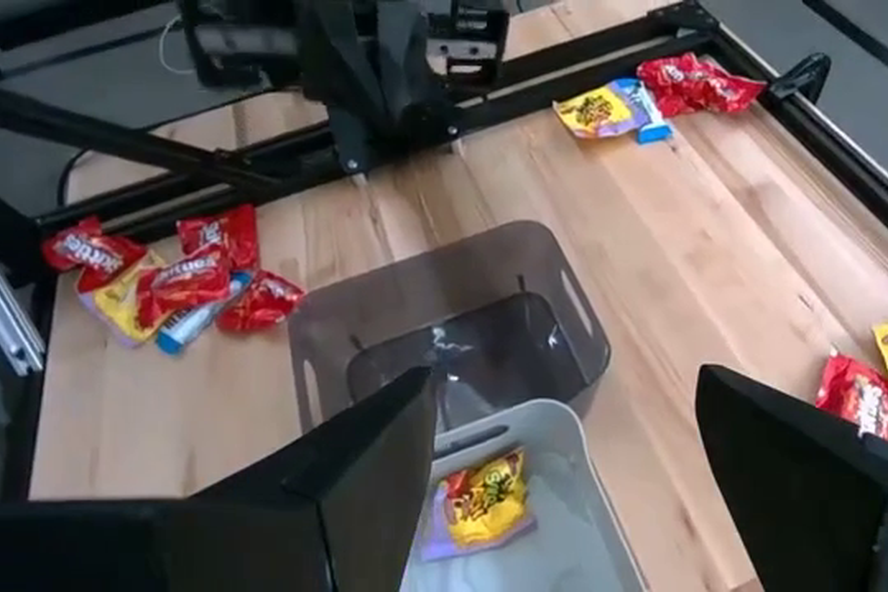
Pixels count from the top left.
### Which side of the photo is the red packet @ (862,397) not on, right or left?
Left.

### Which side of the gripper, from the camera's view, would an incorrect description put the red packet @ (862,397) on, left or right?
Left.

